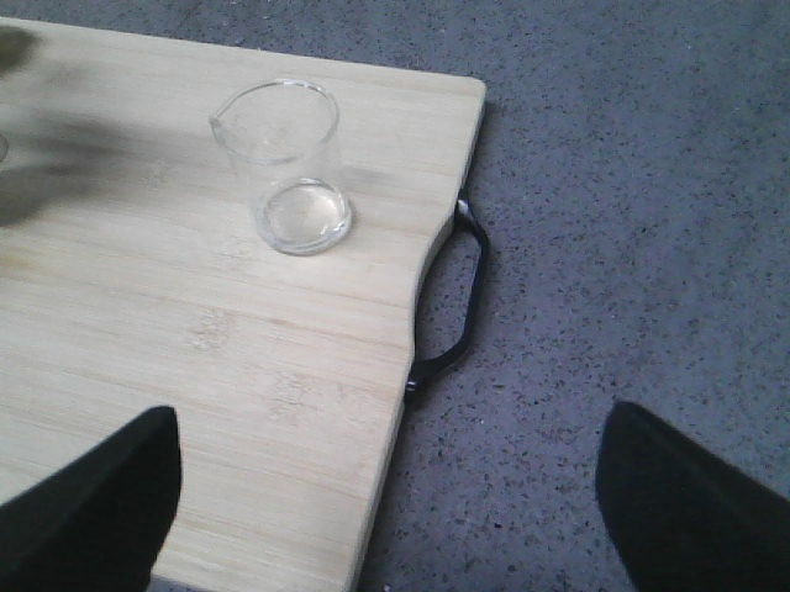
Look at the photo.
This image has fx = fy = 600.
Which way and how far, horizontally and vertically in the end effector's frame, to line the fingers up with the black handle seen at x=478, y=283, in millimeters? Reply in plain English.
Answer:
To center the black handle seen at x=478, y=283 on the tool axis, the gripper moves 36 mm to the right and 23 mm down.
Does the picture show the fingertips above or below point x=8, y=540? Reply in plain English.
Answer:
In the picture, the fingertips are above point x=8, y=540.
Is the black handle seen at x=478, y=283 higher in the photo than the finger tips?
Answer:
Yes.
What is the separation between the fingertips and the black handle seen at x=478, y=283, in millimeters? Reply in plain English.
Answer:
The distance separating the black handle seen at x=478, y=283 from the fingertips is 158 mm.
